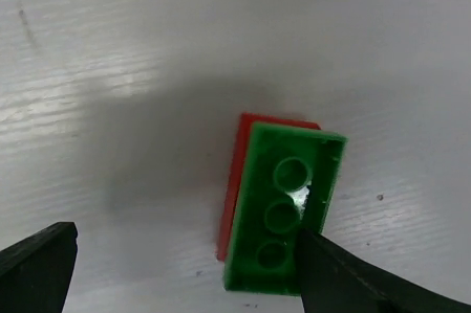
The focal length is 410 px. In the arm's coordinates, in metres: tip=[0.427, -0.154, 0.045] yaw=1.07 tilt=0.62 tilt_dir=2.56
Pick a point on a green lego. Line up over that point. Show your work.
Green lego: pixel (291, 168)
Spot straight below the gripper: (181, 209)
Gap right in the picture ≈ 0.039 m
Gap up in the picture ≈ 0.025 m
Picture right, in the arm's axes = (cos(yaw), sin(yaw)) = (cos(1.07), sin(1.07)) = (0.480, 0.877)
Picture up, in the arm's axes = (-sin(yaw), cos(yaw)) = (-0.877, 0.480)
Move = gap right · picture right + gap up · picture up = 0.039 · (0.480, 0.877) + 0.025 · (-0.877, 0.480) = (-0.003, 0.046) m
New position = tip + move = (0.427, -0.154) + (-0.003, 0.046) = (0.424, -0.108) m
Length of the move = √((-0.003)² + 0.046²) = 0.046 m
Lined up before moving (within 0.02 m)? 0.046 ≥ 0.02, so no
